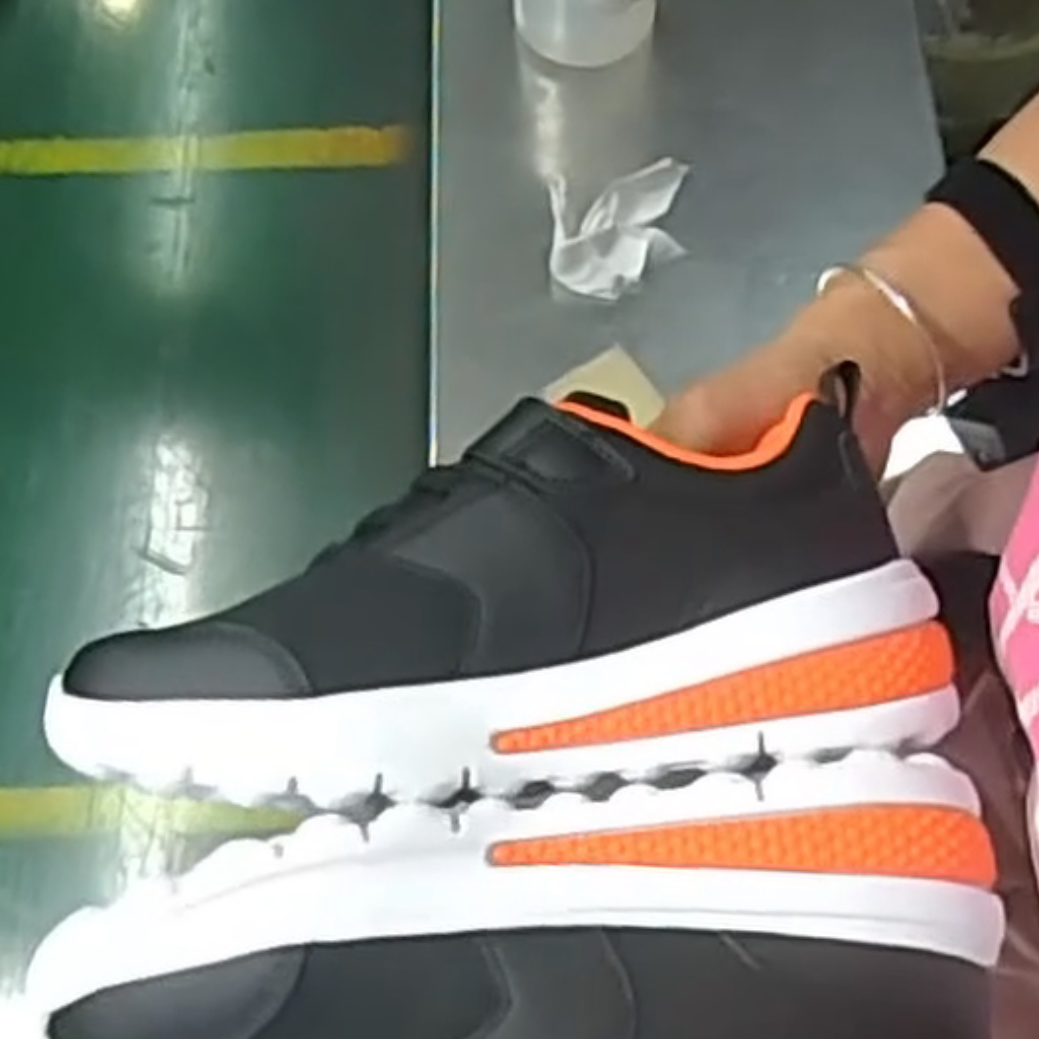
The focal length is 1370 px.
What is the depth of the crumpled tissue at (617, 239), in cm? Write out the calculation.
Opposite edges: (551, 284), (684, 166)
Real span ≈ 8.9 cm
Span in pixels = √((684 − 551)² + (284 − 166)²) = 178 px
Depth = focal length × real span / span in pixels = 1370 × 8.9 / 178 = 68.5 cm
